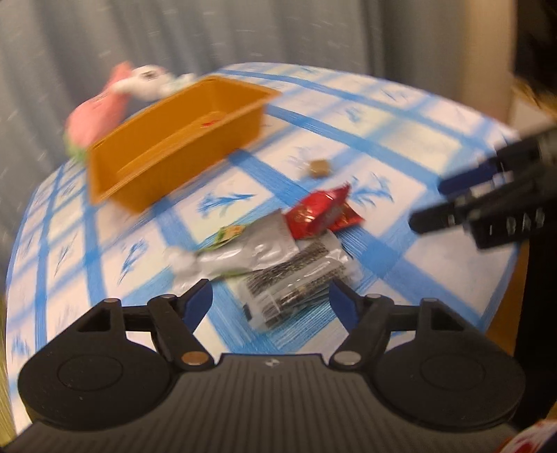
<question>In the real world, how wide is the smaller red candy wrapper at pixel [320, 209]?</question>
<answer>2.8 centimeters</answer>
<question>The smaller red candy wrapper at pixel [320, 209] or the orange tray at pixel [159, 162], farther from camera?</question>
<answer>the orange tray</answer>
